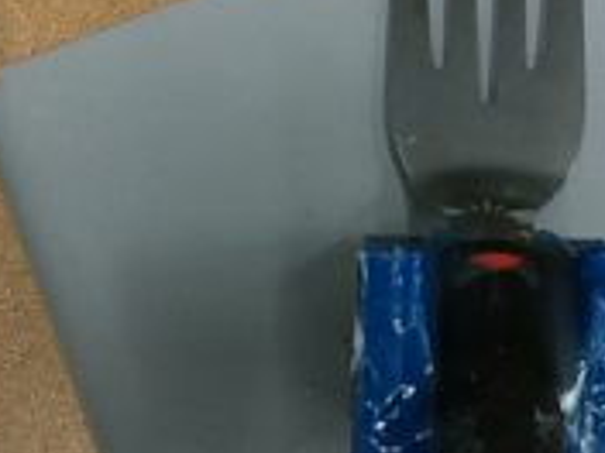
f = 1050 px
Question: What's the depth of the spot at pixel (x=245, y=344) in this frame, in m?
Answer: Approximately 0.220 m

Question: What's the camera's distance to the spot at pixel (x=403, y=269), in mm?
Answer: Approximately 171 mm

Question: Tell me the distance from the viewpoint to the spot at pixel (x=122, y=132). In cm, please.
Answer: Approximately 23.5 cm

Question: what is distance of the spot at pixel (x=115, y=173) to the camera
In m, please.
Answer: Approximately 0.233 m

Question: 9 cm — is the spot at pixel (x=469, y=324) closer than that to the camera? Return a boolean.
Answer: False

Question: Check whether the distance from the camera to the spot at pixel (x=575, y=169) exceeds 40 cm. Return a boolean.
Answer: False

